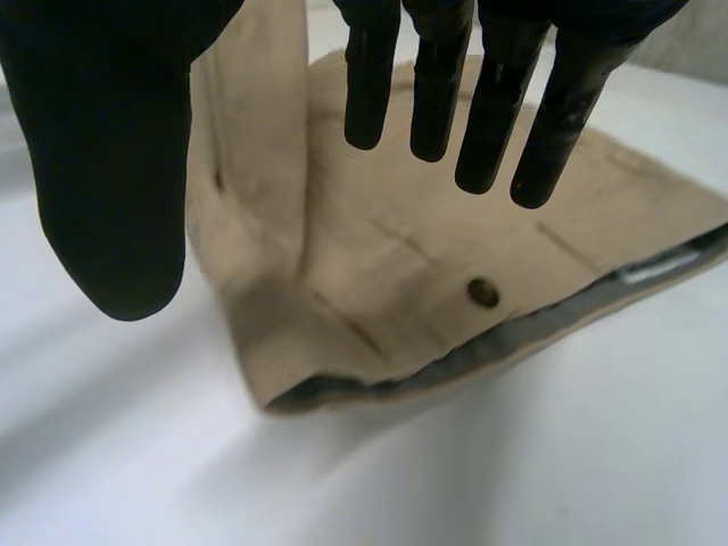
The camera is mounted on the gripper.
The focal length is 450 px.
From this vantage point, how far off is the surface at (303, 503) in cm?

That's 22.4 cm.

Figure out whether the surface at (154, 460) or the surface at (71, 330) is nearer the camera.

It looks like the surface at (154, 460) is nearer.

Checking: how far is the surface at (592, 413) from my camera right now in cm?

It's about 26.0 cm away.

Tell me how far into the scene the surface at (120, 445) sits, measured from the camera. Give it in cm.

About 24.3 cm from the camera.

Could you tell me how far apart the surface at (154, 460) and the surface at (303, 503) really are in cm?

That's roughly 8.4 cm.

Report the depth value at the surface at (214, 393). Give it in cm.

Somewhere near 26.4 cm.

